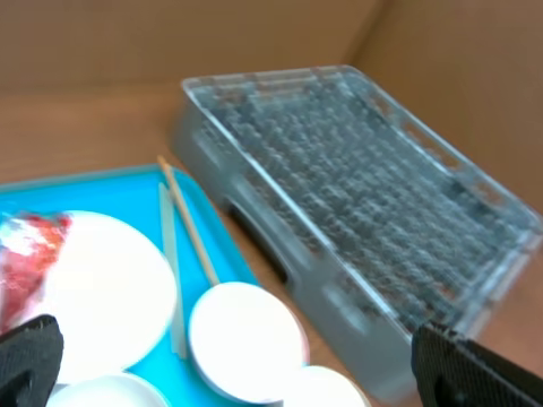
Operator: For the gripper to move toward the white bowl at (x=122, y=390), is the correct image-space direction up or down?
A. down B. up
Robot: A
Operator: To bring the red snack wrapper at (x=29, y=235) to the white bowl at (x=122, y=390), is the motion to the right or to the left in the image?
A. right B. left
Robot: A
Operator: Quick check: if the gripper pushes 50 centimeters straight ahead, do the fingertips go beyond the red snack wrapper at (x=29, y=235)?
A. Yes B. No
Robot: A
